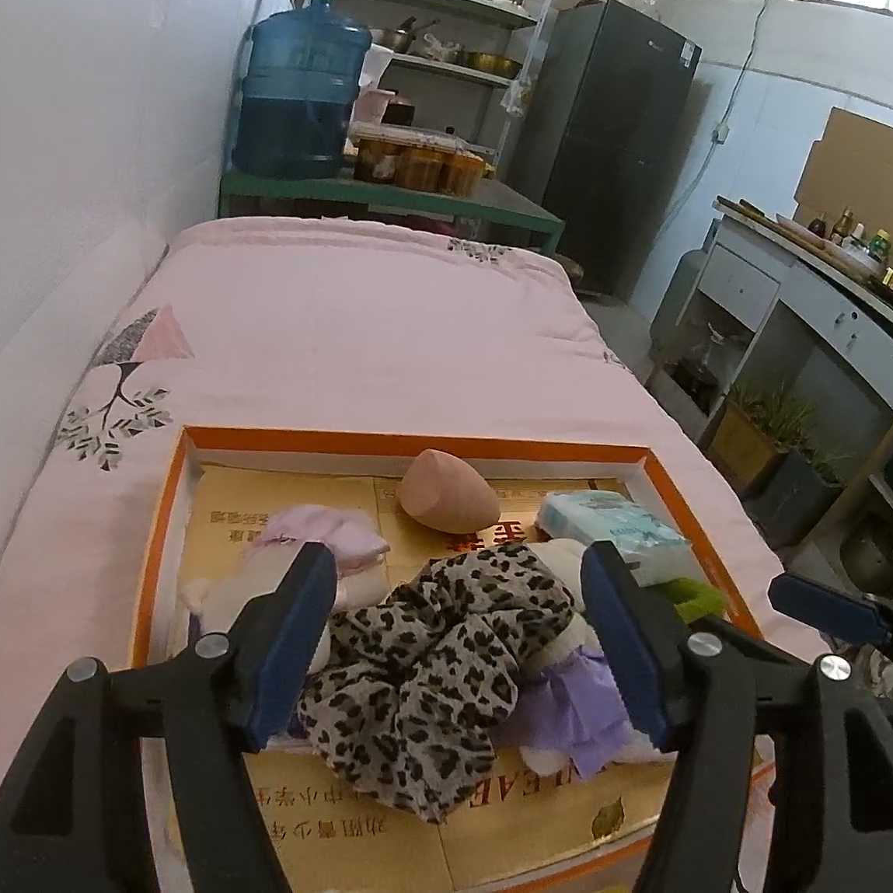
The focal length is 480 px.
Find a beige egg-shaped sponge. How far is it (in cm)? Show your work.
Location: (446, 501)
Endpoints: (405, 473), (498, 520)
Span in the image = √((498 - 405)² + (520 - 473)²) = 104 px
Actual span ≈ 5.5 cm
Depth = focal length · actual span / span in the image = 480 · 5.5 / 104 = 25.4 cm
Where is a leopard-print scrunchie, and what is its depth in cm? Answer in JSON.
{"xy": [437, 668], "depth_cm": 14.3}
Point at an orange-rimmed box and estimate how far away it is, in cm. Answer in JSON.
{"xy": [170, 505], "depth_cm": 19.3}
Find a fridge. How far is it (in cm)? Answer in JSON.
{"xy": [612, 140], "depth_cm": 180.3}
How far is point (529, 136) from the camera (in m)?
1.939
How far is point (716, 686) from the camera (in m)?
0.062
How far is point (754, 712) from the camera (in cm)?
5.5
